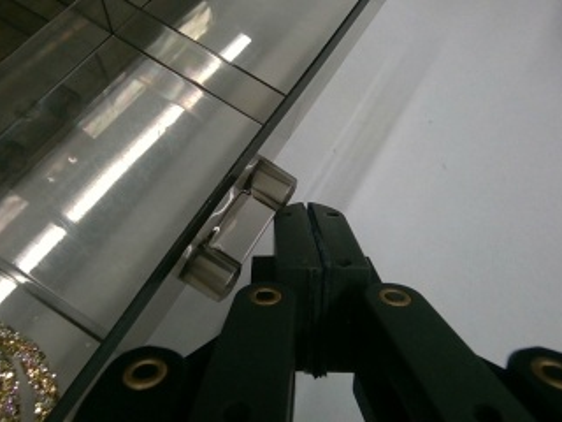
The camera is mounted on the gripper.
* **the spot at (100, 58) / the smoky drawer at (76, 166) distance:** 4.3 centimetres
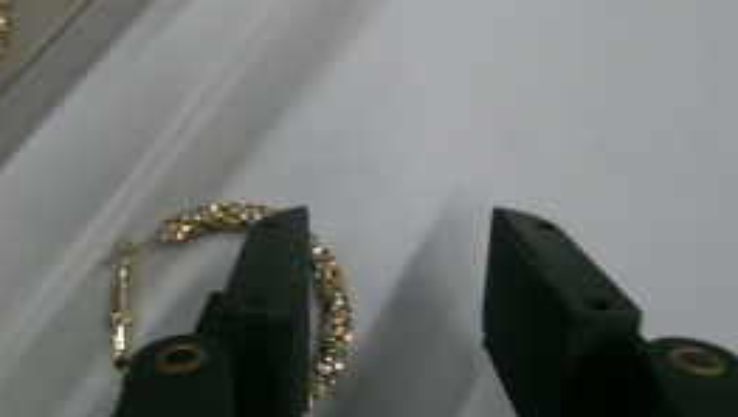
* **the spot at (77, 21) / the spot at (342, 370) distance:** 9.6 centimetres
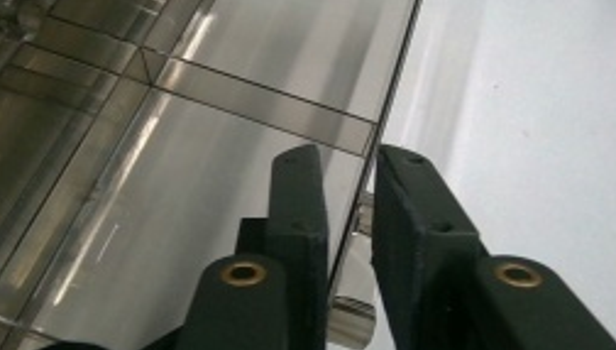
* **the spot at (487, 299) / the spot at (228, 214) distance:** 12.3 centimetres
